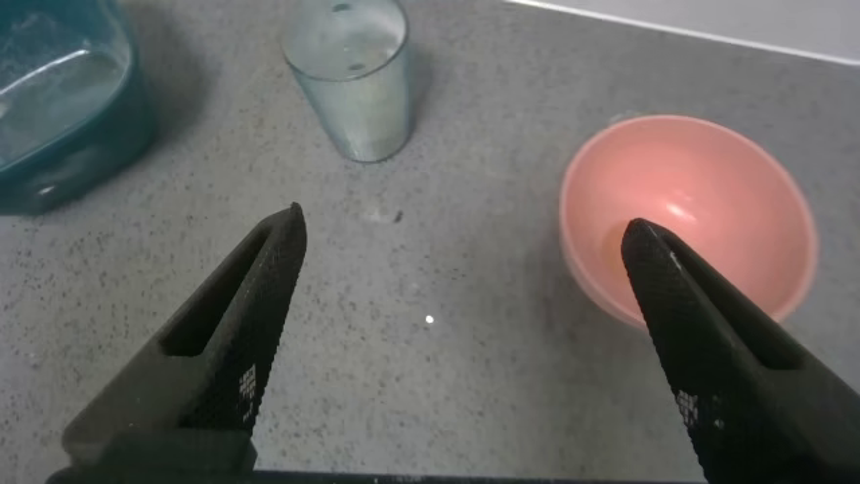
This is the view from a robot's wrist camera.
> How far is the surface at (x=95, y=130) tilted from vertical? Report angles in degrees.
Around 16°.
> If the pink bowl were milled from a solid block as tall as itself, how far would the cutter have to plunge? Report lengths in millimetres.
Around 62 mm.
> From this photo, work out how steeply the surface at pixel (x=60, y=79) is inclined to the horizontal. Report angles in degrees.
Around 5°.
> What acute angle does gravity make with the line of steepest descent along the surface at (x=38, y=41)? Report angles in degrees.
Around 31°.
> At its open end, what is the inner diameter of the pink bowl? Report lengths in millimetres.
Around 136 mm.
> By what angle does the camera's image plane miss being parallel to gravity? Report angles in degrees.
Around 68°.
